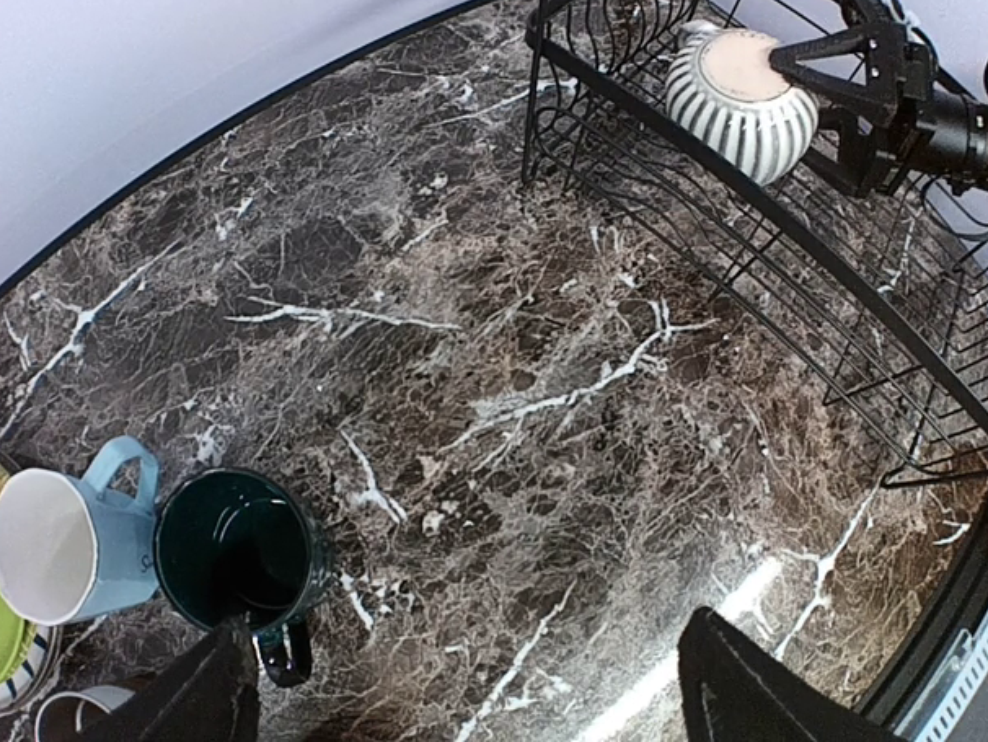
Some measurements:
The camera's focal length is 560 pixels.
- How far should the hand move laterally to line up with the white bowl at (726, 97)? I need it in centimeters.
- Right 14.8cm
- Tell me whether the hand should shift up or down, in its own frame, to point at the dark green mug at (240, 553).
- Down
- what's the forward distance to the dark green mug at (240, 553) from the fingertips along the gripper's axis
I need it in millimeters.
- 181mm
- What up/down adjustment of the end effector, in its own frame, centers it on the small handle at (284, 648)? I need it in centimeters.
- Down 15.5cm
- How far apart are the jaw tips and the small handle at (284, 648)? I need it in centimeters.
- 20.9cm
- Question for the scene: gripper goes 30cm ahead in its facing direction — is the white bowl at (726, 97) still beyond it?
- No
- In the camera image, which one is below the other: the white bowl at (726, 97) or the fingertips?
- The fingertips
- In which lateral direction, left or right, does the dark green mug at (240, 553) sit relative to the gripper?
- Left
